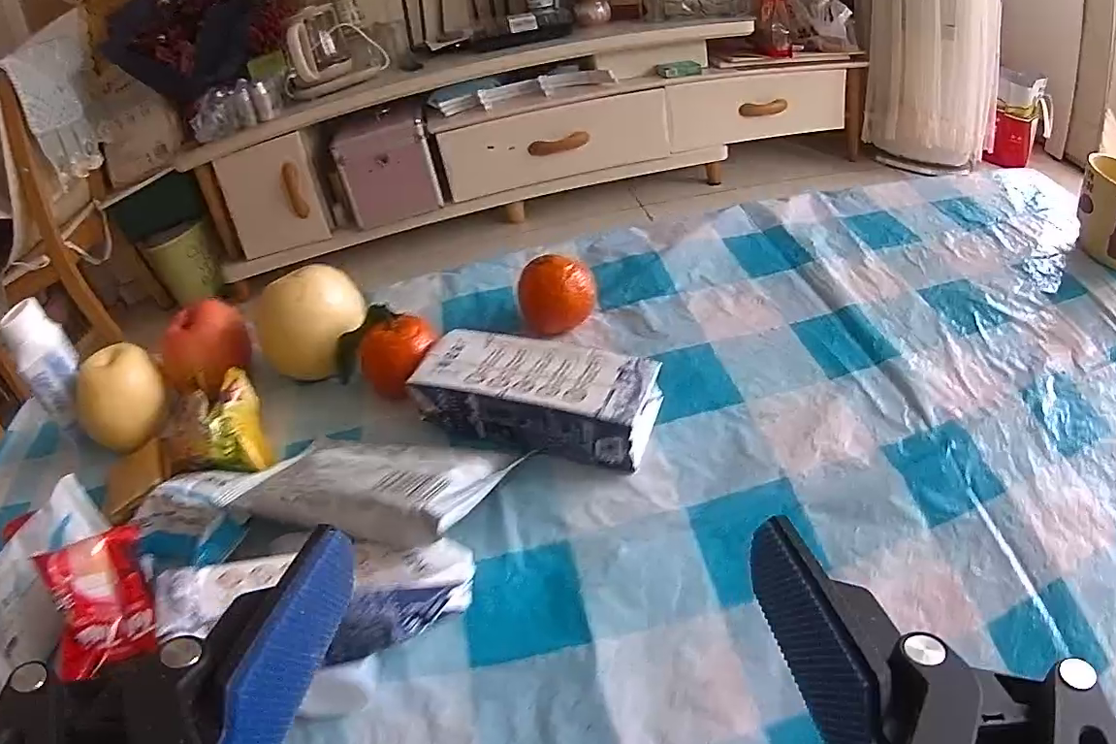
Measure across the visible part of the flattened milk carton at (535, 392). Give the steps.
True size ≈ 6.5 cm
Edge pixels: (524, 451), (546, 339)
Size in the image = √((546 - 524)² + (451 - 339)²) = 114 px
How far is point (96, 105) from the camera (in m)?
1.130
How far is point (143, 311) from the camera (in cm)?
155.9
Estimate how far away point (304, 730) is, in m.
0.214
